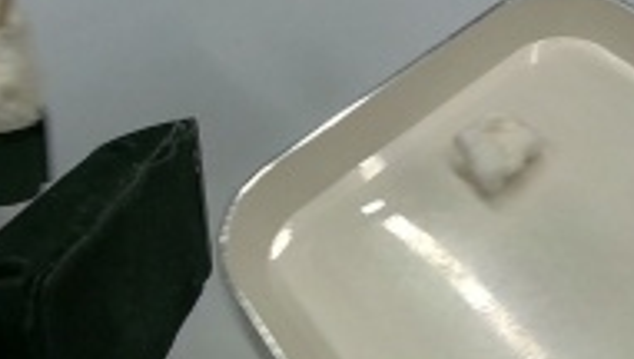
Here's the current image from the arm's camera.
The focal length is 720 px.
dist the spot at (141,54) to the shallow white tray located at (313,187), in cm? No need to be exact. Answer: 12
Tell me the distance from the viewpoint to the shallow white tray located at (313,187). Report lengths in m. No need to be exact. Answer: 0.23
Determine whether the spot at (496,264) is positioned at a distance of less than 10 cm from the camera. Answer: no
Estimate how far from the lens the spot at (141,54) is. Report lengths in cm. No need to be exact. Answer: 31
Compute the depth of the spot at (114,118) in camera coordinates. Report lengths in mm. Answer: 289
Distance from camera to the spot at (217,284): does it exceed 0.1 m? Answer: yes
